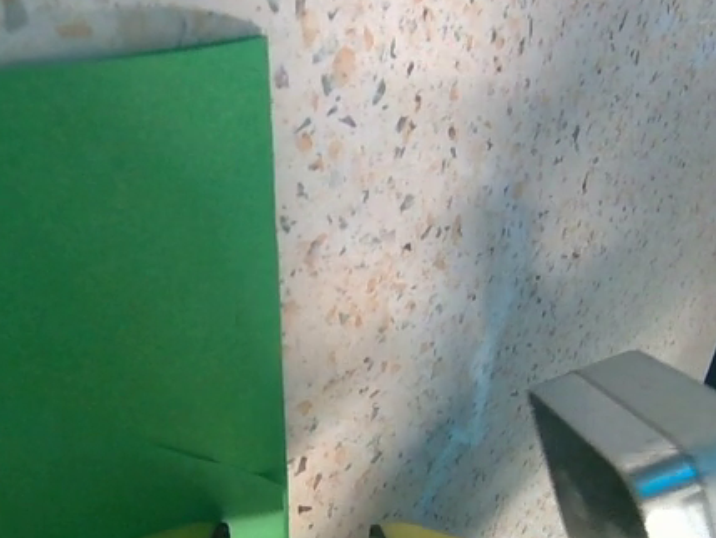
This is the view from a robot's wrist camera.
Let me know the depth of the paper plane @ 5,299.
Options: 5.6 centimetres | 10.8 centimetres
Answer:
5.6 centimetres
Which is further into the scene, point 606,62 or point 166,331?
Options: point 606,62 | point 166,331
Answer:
point 606,62
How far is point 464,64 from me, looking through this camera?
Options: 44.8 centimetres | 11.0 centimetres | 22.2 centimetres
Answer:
11.0 centimetres
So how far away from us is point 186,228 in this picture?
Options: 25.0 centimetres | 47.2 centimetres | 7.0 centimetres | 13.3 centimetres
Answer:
7.0 centimetres
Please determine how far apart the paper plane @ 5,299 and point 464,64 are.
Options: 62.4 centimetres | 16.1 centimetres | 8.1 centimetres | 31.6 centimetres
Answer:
8.1 centimetres
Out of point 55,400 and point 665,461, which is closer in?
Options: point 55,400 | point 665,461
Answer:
point 55,400
